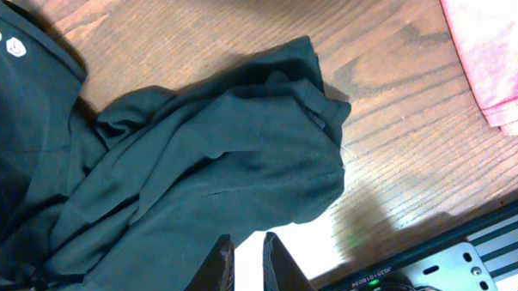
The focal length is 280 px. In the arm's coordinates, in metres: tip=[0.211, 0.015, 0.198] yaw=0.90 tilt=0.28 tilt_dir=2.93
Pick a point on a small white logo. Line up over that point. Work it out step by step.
Small white logo: pixel (15, 46)
Where the gripper would land: (271, 154)
Error right in the picture ≈ -0.281 m
Error up in the picture ≈ 0.111 m
Picture right, in the arm's axes = (cos(yaw), sin(yaw)) = (cos(0.90), sin(0.90)) = (0.622, 0.783)
Picture up, in the arm's axes = (-sin(yaw), cos(yaw)) = (-0.783, 0.622)
Move = error right × picture right + error up × picture up = -0.281 × (0.622, 0.783) + 0.111 × (-0.783, 0.622) = (-0.262, -0.151) m
Goal = tip + move = (0.211, 0.015) + (-0.262, -0.151) = (-0.051, -0.136) m
Length of the move = √((-0.262)² + (-0.151)²) = 0.302 m
Lined up to begin with (within 0.02 m)? 0.302 ≥ 0.02, so no
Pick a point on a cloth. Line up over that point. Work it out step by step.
Cloth: pixel (110, 197)
Where the gripper would land: (271, 154)
Error right in the picture ≈ -0.184 m
Error up in the picture ≈ -0.058 m
Picture right, in the arm's axes = (cos(yaw), sin(yaw)) = (cos(0.90), sin(0.90)) = (0.622, 0.783)
Picture up, in the arm's axes = (-sin(yaw), cos(yaw)) = (-0.783, 0.622)
Move = error right × picture right + error up × picture up = -0.184 × (0.622, 0.783) + (-0.058) × (-0.783, 0.622) = (-0.069, -0.180) m
Goal = tip + move = (0.211, 0.015) + (-0.069, -0.180) = (0.142, -0.165) m
Length of the move = √((-0.069)² + (-0.180)²) = 0.193 m
Lined up to begin with (within 0.02 m)? 0.193 ≥ 0.02, so no
